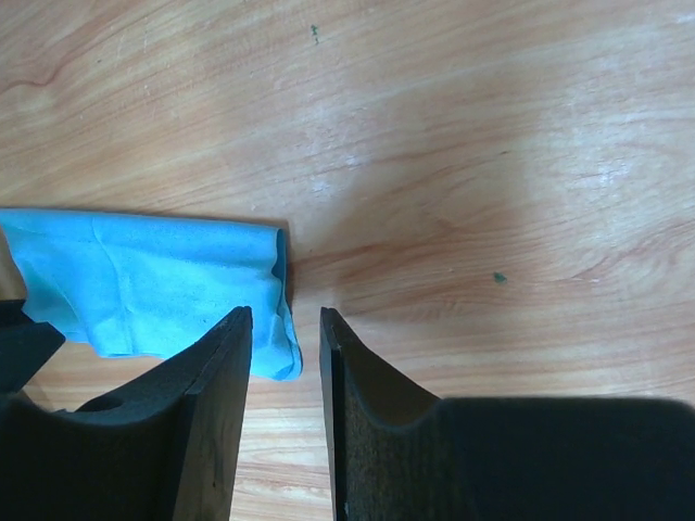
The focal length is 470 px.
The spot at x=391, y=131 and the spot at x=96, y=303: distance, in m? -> ~0.140 m
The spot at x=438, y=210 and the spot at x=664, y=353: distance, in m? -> ~0.070 m
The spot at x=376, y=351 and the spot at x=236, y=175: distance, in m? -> ~0.074 m
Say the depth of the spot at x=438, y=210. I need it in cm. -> ~13.0 cm
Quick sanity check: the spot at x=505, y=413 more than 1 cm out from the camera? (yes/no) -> yes
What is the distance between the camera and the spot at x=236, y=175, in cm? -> ~14.3 cm
